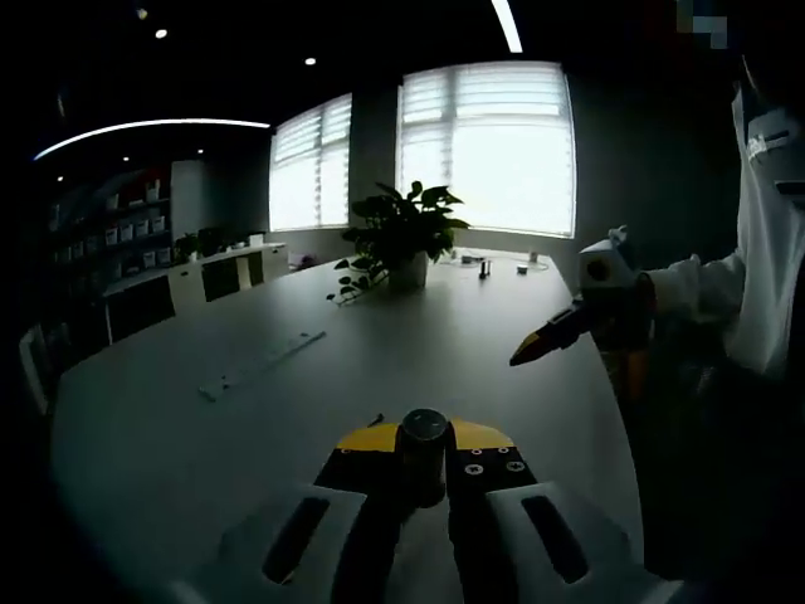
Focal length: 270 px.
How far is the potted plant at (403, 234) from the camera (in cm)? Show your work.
True span ~ 36.3 cm
Endpoints: (354, 243), (466, 224)
Apparent span = sqrt((466 - 354)**2 + (243 - 224)**2) = 114 px
Distance = focal length * true span / apparent span = 270 * 36.3 / 114 = 86.0 cm
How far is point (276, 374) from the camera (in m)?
0.393
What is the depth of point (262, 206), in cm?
356.1
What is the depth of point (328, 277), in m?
1.052
